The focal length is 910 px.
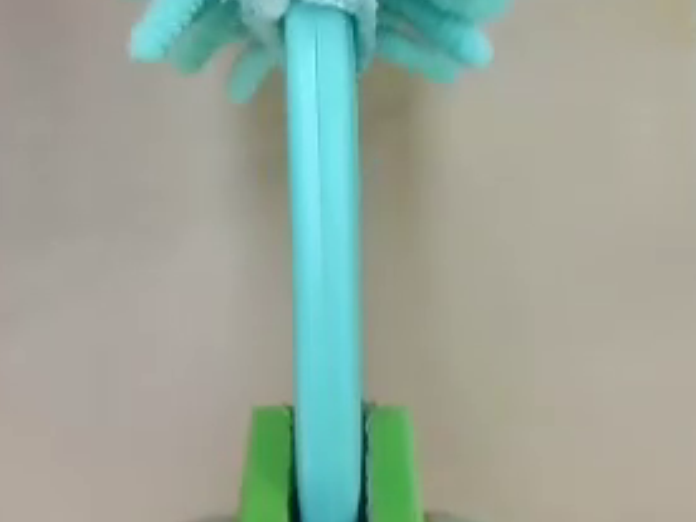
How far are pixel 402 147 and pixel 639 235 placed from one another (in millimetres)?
106

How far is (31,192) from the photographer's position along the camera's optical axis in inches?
14.06

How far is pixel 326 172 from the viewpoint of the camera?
0.424ft

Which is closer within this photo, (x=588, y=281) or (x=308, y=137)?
(x=308, y=137)

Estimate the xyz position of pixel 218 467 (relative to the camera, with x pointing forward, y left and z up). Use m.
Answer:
(0.355, 0.051, -0.082)

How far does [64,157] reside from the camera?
1.176 feet

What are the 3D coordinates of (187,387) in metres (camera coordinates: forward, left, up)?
(0.356, 0.063, -0.050)

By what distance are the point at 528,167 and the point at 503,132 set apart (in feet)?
0.058

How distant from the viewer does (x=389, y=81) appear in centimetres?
36.6

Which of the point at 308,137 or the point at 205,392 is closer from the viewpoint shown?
the point at 308,137

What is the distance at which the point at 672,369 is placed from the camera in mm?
366

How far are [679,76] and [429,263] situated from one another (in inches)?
5.38

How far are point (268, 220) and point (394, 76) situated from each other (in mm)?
78

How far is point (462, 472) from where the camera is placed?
0.359 metres

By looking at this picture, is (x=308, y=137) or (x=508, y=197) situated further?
(x=508, y=197)

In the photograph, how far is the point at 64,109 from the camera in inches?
14.15

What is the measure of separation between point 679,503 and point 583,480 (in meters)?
0.046

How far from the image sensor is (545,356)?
36.4 cm

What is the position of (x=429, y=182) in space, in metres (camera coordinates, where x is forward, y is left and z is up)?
(0.365, -0.033, 0.031)

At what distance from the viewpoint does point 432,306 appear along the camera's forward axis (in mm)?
362
